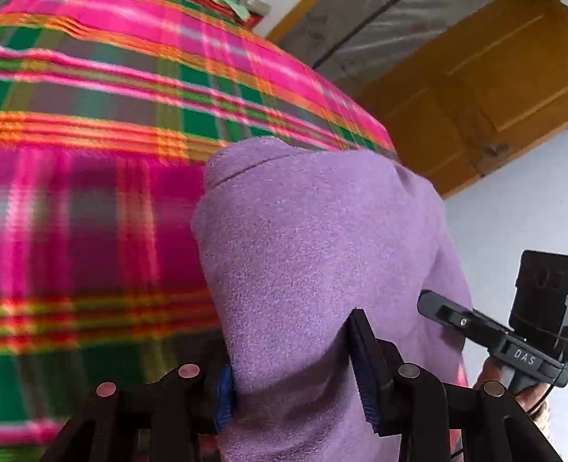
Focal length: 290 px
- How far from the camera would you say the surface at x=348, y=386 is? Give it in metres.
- 0.103 metres
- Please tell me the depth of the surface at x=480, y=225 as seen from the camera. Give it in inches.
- 40.8 inches
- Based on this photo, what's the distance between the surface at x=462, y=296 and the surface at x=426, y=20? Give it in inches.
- 73.3 inches
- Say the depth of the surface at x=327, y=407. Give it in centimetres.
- 9.5 centimetres
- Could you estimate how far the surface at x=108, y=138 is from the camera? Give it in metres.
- 0.171 metres
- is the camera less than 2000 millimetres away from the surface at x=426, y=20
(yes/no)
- Yes
